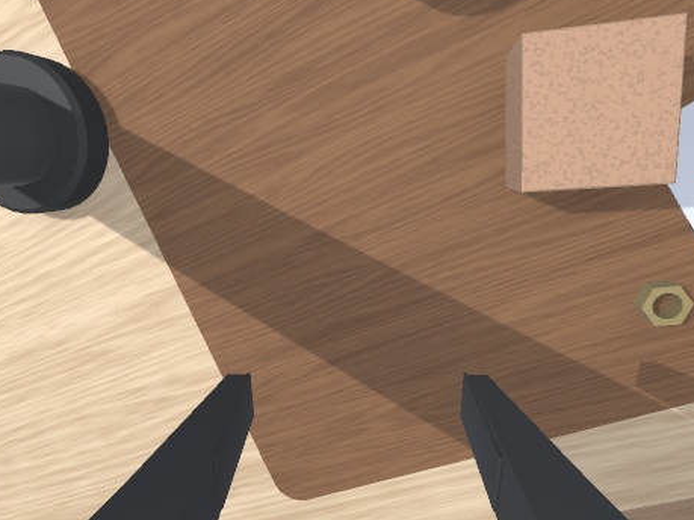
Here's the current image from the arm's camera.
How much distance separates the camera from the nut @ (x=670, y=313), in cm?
21.8
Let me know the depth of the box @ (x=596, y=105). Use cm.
17.2
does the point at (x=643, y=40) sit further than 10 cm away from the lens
yes
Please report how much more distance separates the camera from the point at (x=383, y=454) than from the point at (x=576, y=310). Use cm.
3.9
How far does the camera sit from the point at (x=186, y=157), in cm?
25.2
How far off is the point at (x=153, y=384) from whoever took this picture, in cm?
29.0
